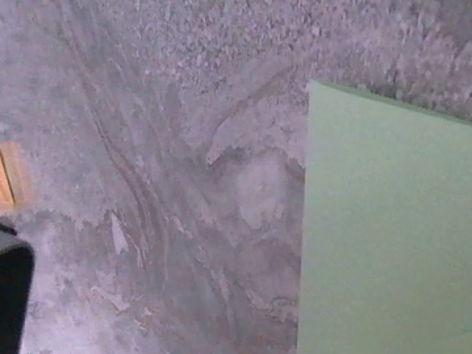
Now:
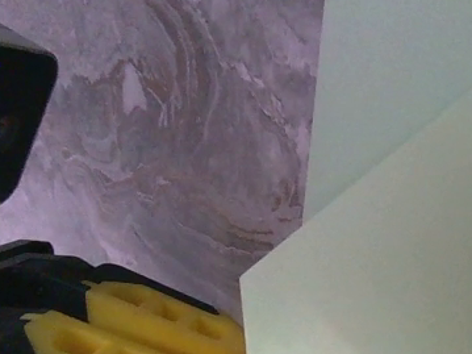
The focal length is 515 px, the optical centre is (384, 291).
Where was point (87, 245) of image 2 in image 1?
out of view
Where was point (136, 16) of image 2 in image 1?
[110, 175]
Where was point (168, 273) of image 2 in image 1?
out of view
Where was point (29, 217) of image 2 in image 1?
[76, 336]
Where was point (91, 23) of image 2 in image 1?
[86, 179]
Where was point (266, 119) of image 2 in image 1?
[198, 264]
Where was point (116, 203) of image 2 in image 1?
[124, 328]
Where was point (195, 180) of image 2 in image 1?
[166, 313]
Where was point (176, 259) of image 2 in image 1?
out of view
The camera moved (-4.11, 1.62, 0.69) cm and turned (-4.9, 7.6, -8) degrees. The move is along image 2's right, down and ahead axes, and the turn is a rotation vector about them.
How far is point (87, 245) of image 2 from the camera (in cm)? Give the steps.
In image 1: out of view, so can't triangulate
Depth: about 26.0 cm
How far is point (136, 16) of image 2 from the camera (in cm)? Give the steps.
In image 1: (110, 175)
Lens distortion: small
Corrected for the turn = (110, 175) rotated by (4.9, -7.6, 8) degrees = (31, 69)
Shift in x = 31 - 136 = -105 px
Pixels from centre = 31 - 384 = -353 px
Depth = (focal length * move right - pixels from centre * move ahead) / shift = (515 * (-4.11) - (-353) * 0.69) / (-105) = (-2116.65 - (-243.57)) / (-105) = -1873.08 / (-105) = 17.8 cm
